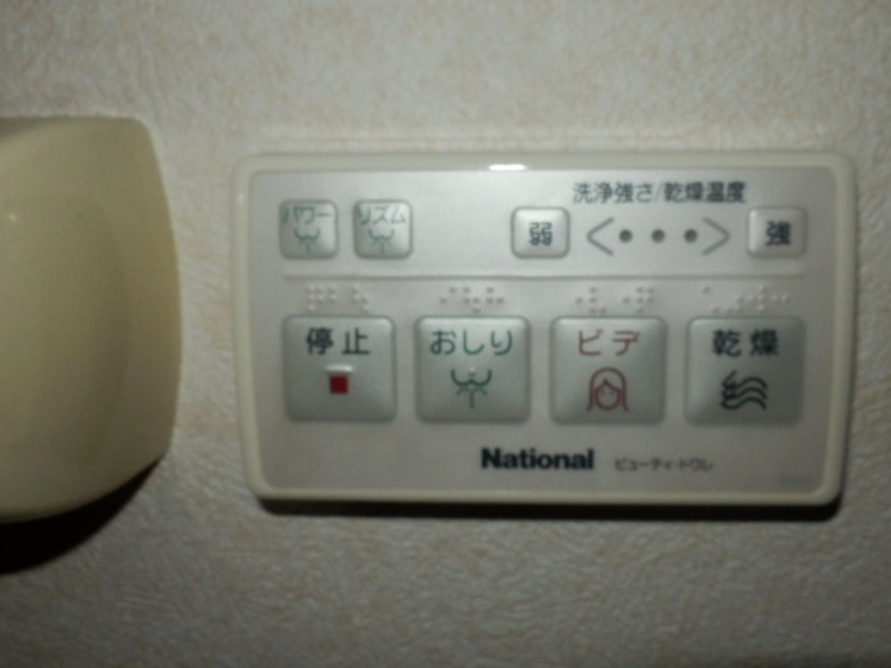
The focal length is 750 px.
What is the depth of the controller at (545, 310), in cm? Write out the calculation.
Edge pixels: (237, 330), (853, 330)
Real size ≈ 15.2 cm
Size in pixels = 853 − 237 = 616 px
Depth = focal length × real size / size in pixels = 750 × 15.2 / 616 = 18.5 cm
